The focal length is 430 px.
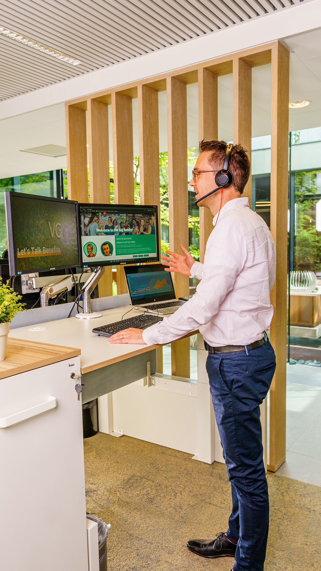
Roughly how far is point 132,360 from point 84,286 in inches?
20.8

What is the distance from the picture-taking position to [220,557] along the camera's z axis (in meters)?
2.03

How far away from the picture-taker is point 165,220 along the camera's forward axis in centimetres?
641

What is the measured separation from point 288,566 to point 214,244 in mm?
1502

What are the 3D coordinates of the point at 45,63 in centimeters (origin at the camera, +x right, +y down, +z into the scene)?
(-91, -175, 340)

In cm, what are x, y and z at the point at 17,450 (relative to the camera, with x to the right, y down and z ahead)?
(-45, 52, 136)

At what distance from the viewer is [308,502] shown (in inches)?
95.8

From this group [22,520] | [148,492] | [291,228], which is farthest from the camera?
[291,228]

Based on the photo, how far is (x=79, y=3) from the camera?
2621 millimetres

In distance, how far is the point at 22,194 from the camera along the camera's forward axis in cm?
207

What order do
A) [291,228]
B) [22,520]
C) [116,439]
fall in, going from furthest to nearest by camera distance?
[291,228] → [116,439] → [22,520]

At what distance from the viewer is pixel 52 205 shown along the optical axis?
2309mm

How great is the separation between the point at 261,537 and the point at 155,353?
1408mm

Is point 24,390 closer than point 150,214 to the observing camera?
Yes

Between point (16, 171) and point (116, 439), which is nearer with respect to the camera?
point (116, 439)

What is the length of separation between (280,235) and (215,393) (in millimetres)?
1347

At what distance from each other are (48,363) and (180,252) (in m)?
1.98

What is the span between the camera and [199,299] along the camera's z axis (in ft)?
5.19

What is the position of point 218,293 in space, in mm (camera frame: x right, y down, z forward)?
(211, 28, 1562)

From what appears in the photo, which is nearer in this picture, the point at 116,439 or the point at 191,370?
the point at 116,439

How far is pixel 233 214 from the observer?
1.63 m

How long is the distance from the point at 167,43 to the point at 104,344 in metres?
2.28

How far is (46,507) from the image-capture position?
4.80 feet
